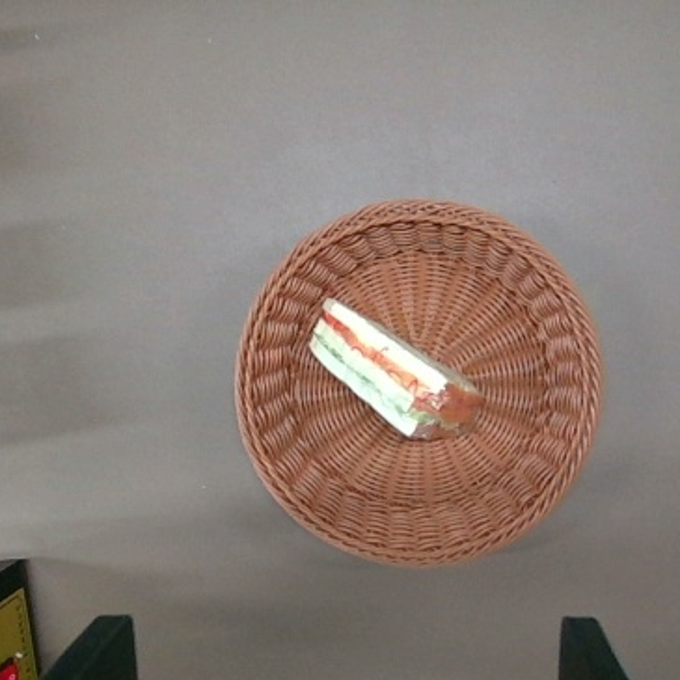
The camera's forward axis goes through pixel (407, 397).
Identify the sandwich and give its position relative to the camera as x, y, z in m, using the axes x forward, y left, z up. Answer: 0.523, 0.014, 0.020
